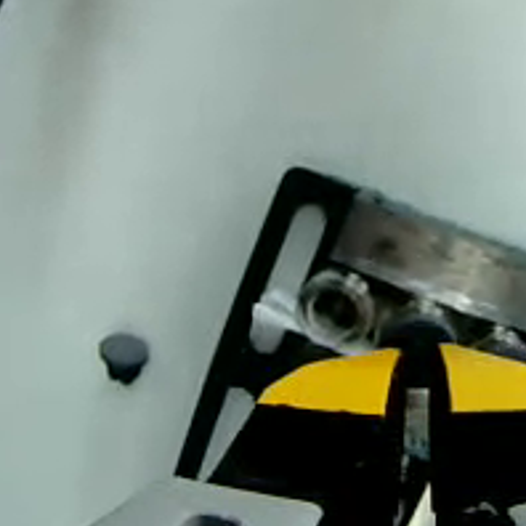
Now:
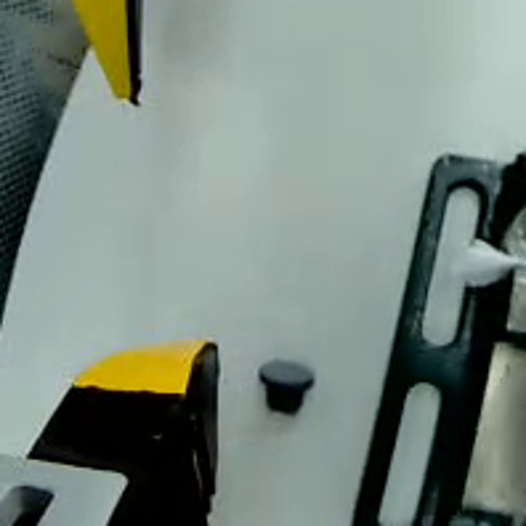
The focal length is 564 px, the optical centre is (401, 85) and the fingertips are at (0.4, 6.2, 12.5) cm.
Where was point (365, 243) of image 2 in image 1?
[208, 239]
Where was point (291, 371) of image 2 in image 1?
[128, 349]
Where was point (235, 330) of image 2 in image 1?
[85, 302]
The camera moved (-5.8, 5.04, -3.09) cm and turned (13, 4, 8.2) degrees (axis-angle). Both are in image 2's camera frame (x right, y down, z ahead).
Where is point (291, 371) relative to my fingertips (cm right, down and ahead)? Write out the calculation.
Same point in image 1: (128, 349)
Lens distortion: too large to triangulate
Estimated depth ≈ 16.9 cm
Right of the camera ≈ -3.7 cm
Down from the camera ≈ 9.5 cm
From the fingertips = (right, down, depth) - fingertips = (-3.7, 9.5, 16.9) - (0.4, 6.2, 12.5) = (-4.1, 3.3, 4.4) cm
Between the fingers? no
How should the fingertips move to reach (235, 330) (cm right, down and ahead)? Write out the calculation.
Same point in image 1: (85, 302)
Lens distortion: too large to triangulate
Estimated depth ≈ 18.3 cm
Right of the camera ≈ -6.0 cm
Down from the camera ≈ 8.8 cm
From the fingertips = (right, down, depth) - fingertips = (-6.0, 8.8, 18.3) - (0.4, 6.2, 12.5) = (-6.4, 2.6, 5.8) cm
Between the fingers? no
